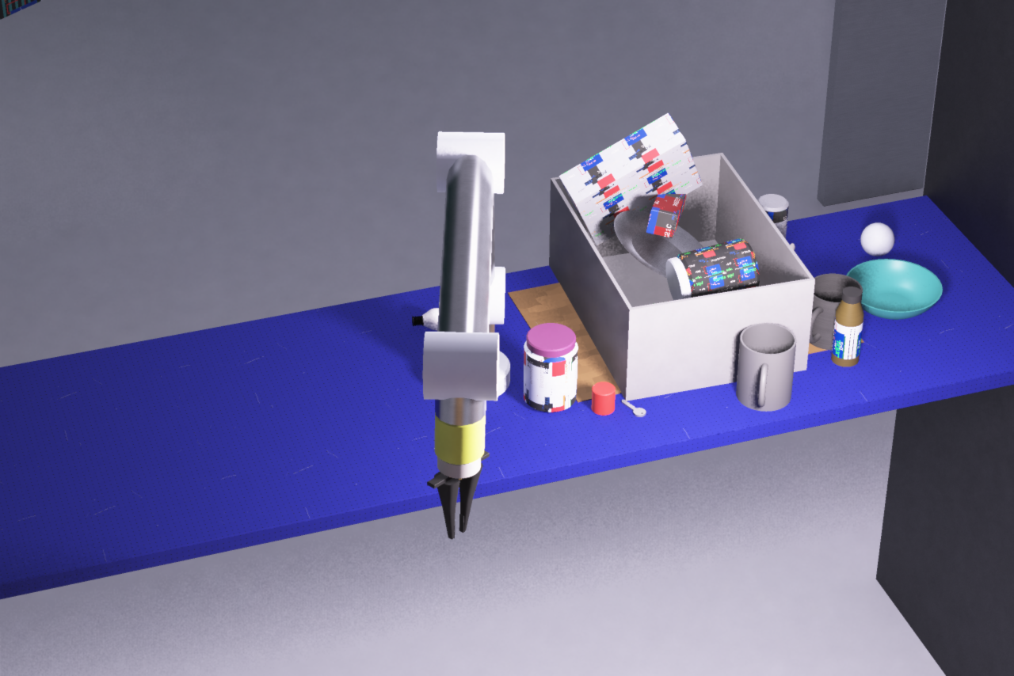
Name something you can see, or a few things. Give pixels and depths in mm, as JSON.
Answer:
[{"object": "key", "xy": [635, 411], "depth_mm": 3629}, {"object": "bowl", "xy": [896, 288], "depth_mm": 3908}]

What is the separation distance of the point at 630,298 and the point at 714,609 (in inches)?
37.58

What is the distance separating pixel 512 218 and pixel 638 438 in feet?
7.388

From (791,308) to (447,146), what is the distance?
0.636m

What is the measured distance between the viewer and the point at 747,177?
5945 mm

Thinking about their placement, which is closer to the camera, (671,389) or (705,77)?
(671,389)

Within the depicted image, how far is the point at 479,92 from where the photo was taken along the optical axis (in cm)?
630.1

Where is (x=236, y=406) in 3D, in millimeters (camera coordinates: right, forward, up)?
(-416, 3640, -105)

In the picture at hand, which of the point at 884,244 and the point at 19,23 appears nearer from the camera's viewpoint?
the point at 884,244

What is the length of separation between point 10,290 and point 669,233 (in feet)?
7.500

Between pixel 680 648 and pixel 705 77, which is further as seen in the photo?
pixel 705 77

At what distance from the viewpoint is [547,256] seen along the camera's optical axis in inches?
222.15

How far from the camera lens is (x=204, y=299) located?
548.3 centimetres

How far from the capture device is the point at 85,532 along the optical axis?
11.121 feet

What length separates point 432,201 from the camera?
19.174 feet

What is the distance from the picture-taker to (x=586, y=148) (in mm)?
6061

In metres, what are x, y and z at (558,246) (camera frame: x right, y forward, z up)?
(0.084, 3.896, 0.151)

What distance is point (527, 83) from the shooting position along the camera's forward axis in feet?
20.807
